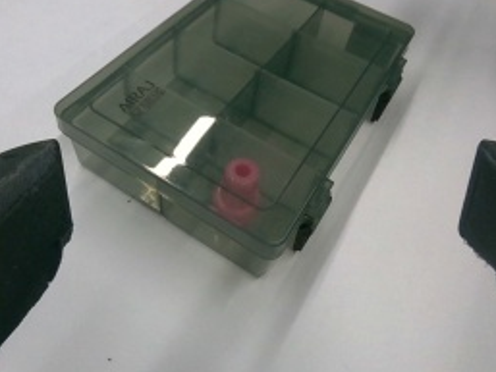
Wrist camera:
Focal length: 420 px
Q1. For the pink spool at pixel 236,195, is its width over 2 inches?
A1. no

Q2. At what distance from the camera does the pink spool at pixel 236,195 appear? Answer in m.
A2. 0.194 meters

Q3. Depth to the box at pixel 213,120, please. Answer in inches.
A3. 8.8 inches

